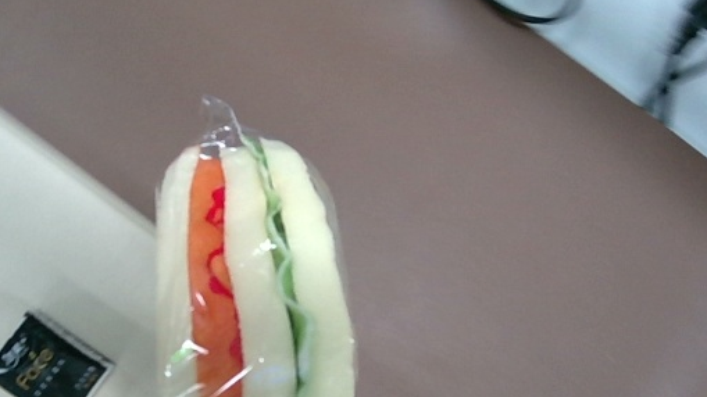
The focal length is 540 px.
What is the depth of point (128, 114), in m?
0.43
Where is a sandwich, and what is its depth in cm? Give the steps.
Pixel: (257, 340)
Opposite edges: (160, 357), (353, 354)
Apparent size = sqrt((353 - 160)**2 + (357 - 354)**2) = 193 px
True size ~ 4.8 cm
Distance from the camera = focal length * true size / apparent size = 540 * 4.8 / 193 = 13.4 cm
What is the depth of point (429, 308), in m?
0.44
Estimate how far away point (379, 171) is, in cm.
44.3
